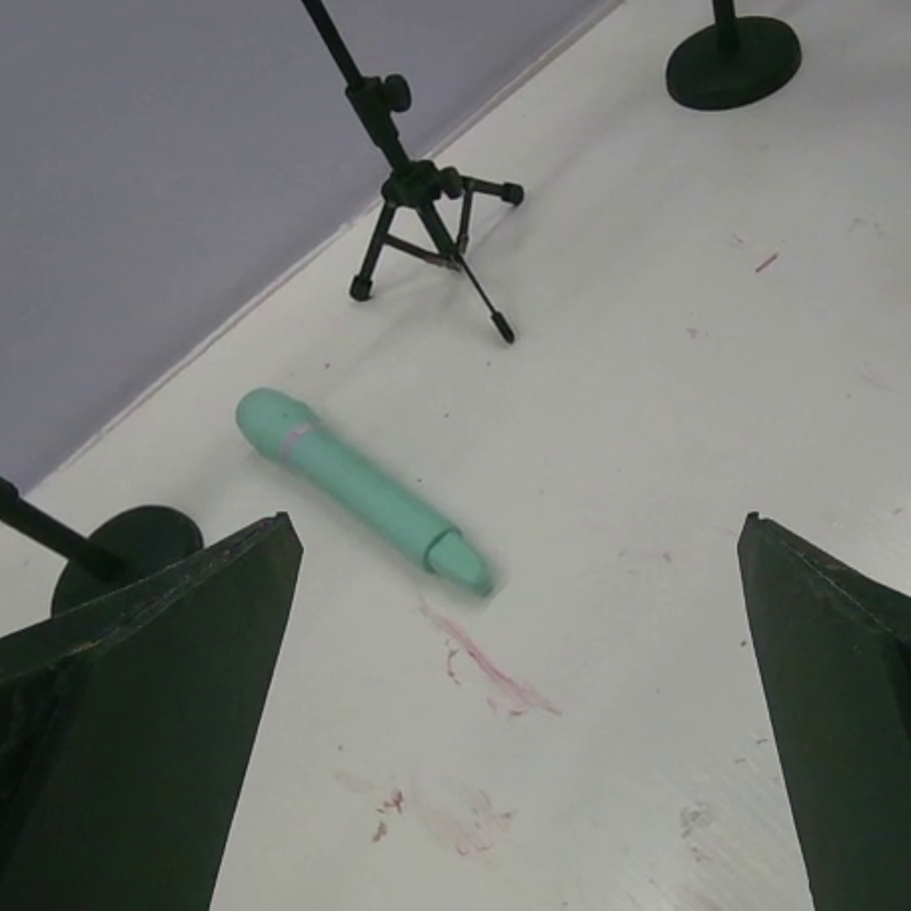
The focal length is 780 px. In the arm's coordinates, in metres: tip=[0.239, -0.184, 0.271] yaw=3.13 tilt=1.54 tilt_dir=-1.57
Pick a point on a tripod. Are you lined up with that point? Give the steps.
Tripod: at (418, 182)
Spot straight below the gripper: (719, 828)
Error right in the picture ≈ -0.135 m
Error up in the picture ≈ 0.385 m
Picture right, in the arm's axes = (cos(yaw), sin(yaw)) = (cos(3.13), sin(3.13)) = (-1.000, 0.012)
Picture up, in the arm's axes = (-sin(yaw), cos(yaw)) = (-0.012, -1.000)
Move = error right · picture right + error up · picture up = -0.135 · (-1.000, 0.012) + 0.385 · (-0.012, -1.000) = (0.130, -0.387) m
Target = tip + move = (0.239, -0.184) + (0.130, -0.387) = (0.369, -0.571) m
Distance to move = √(0.130² + (-0.387)²) = 0.408 m
Lined up (within 0.02 m)? 0.408 ≥ 0.02, so no
